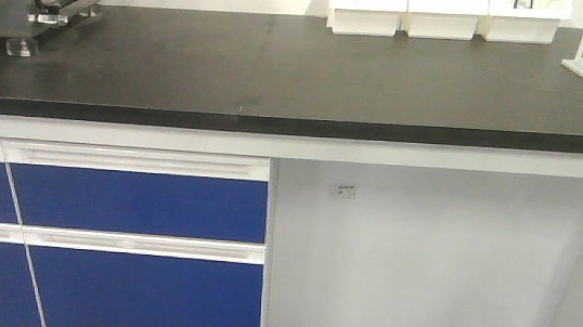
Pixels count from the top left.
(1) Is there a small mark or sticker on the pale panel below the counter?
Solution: Yes, there is a small mark or sticker on the pale panel.
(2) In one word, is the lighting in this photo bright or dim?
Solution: Bright
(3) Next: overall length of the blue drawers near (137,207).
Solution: Physically, the blue drawers near (137,207) is about 38.3cm in length.
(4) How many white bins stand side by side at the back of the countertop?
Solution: There are three white bins side by side.
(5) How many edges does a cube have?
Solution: A cube has twelve edges.
